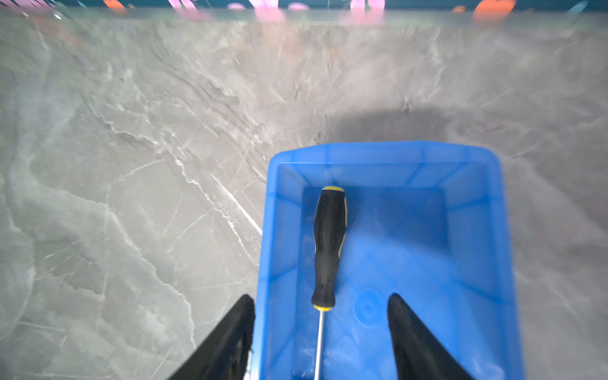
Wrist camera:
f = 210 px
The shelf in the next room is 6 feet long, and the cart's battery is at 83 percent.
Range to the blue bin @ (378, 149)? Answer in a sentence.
The blue bin @ (378, 149) sits about 0.130 m away.
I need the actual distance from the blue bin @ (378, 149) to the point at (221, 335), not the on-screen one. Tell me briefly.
roughly 0.113 m
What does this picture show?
It shows a robot gripper's view of a screwdriver lying in a blue bin on a grey marbled surface.
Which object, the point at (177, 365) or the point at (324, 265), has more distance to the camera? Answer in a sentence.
The more distant is the point at (177, 365).
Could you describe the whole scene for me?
A blue plastic bin sits on a grey marble-patterned surface, with a black and yellow screwdriver lying inside it. Two dark gripper fingers reach in from the bottom of the view, and a dark teal strip with pink and orange spots runs along the top edge.
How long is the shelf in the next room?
6 feet
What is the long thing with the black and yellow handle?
It is a screwdriver.
